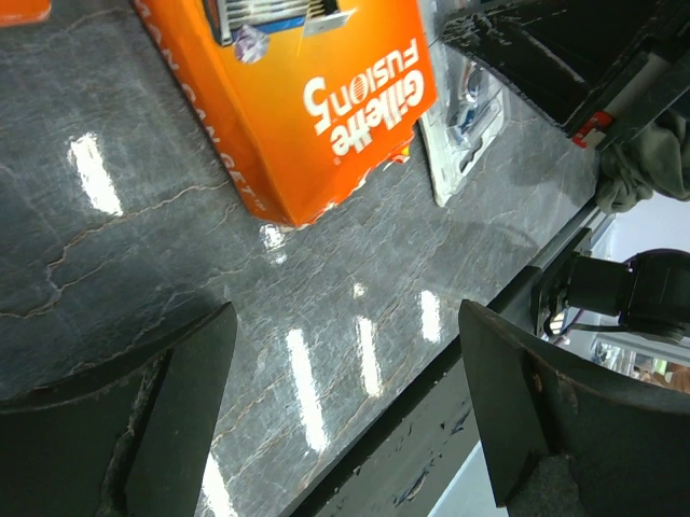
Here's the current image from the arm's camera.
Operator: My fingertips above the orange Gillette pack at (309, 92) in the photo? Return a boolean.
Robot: False.
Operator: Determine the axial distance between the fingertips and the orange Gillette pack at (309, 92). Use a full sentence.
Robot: Along the tool axis, the orange Gillette pack at (309, 92) sits beyond the tool tip by 50 mm.
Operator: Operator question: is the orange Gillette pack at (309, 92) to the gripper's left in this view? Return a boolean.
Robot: True
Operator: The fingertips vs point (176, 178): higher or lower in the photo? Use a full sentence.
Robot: In the photo, the fingertips appear lower than point (176, 178).
